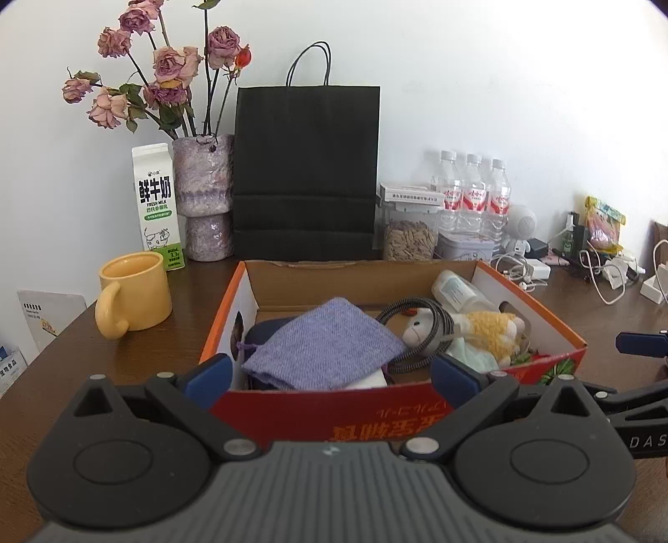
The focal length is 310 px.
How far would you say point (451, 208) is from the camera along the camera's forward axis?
0.597 metres

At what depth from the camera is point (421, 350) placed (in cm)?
26.9

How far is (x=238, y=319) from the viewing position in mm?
302

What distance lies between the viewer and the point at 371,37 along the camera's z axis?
19.70 inches

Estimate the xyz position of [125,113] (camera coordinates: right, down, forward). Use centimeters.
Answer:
(-35.4, -28.4, 39.1)

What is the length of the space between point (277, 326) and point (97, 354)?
232 millimetres

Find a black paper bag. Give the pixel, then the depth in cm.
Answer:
(307, 166), 51.0 cm

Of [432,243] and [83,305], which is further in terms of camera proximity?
[83,305]

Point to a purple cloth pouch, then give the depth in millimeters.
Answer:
[322,347], 266 millimeters

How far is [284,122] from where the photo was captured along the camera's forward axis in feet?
1.587

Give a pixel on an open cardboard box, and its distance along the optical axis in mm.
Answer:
(397, 414), 197 mm

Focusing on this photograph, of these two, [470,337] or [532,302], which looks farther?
[532,302]

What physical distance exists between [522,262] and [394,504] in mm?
651

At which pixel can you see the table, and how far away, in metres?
(188, 309), 0.401 metres

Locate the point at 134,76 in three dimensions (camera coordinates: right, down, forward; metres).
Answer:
(-0.445, -0.454, 0.483)

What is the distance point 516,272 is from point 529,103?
0.418m

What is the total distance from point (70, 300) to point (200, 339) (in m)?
0.765

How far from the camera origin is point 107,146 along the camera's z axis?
1.833ft

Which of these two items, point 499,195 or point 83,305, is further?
point 83,305

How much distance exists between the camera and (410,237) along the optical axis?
0.550 metres

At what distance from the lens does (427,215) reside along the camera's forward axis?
1.734 feet
